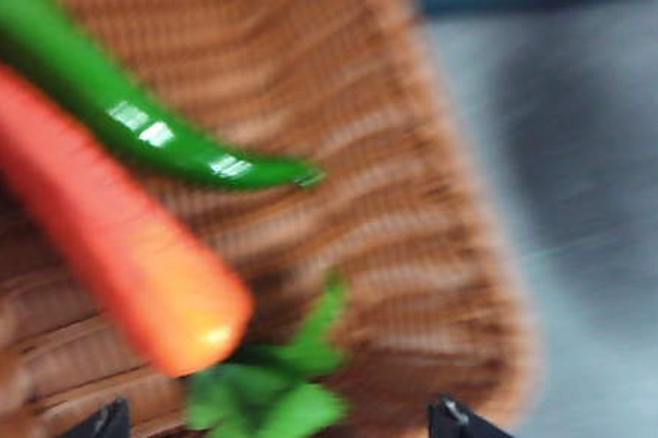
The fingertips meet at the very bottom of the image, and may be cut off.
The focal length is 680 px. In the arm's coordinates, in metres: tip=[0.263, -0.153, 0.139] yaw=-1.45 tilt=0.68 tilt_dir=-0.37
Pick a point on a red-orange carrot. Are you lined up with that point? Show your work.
Red-orange carrot: pixel (84, 210)
Going straight down, the gripper lands at: (162, 433)
Offset right in the image ≈ -0.033 m
Offset up in the image ≈ 0.069 m
Image right, in the arm's axes = (cos(yaw), sin(yaw)) = (cos(-1.45), sin(-1.45)) = (0.121, -0.993)
Image up, in the arm's axes = (-sin(yaw), cos(yaw)) = (0.993, 0.121)
Move = offset right · image right + offset up · image up = -0.033 · (0.121, -0.993) + 0.069 · (0.993, 0.121) = (0.065, 0.041) m
Target = tip + move = (0.263, -0.153) + (0.065, 0.041) = (0.328, -0.112) m
Length of the move = √(0.065² + 0.041²) = 0.077 m
Lined up (within 0.02 m)? 0.077 ≥ 0.02, so no
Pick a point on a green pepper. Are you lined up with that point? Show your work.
Green pepper: pixel (78, 73)
Going straight down, the gripper lands at: (162, 433)
Offset right in the image ≈ -0.037 m
Offset up in the image ≈ 0.118 m
Image right, in the arm's axes = (cos(yaw), sin(yaw)) = (cos(-1.45), sin(-1.45)) = (0.121, -0.993)
Image up, in the arm's axes = (-sin(yaw), cos(yaw)) = (0.993, 0.121)
Move = offset right · image right + offset up · image up = -0.037 · (0.121, -0.993) + 0.118 · (0.993, 0.121) = (0.113, 0.051) m
Target = tip + move = (0.263, -0.153) + (0.113, 0.051) = (0.376, -0.102) m
Length of the move = √(0.113² + 0.051²) = 0.124 m
Lined up (within 0.02 m)? 0.124 ≥ 0.02, so no
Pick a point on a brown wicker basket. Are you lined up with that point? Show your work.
Brown wicker basket: pixel (420, 268)
Going straight down, the gripper lands at: (162, 433)
Offset right in the image ≈ 0.091 m
Offset up in the image ≈ 0.059 m
Image right, in the arm's axes = (cos(yaw), sin(yaw)) = (cos(-1.45), sin(-1.45)) = (0.121, -0.993)
Image up, in the arm's axes = (-sin(yaw), cos(yaw)) = (0.993, 0.121)
Move = offset right · image right + offset up · image up = 0.091 · (0.121, -0.993) + 0.059 · (0.993, 0.121) = (0.070, -0.083) m
Target = tip + move = (0.263, -0.153) + (0.070, -0.083) = (0.333, -0.236) m
Length of the move = √(0.070² + (-0.083)²) = 0.109 m
Lined up (within 0.02 m)? 0.109 ≥ 0.02, so no
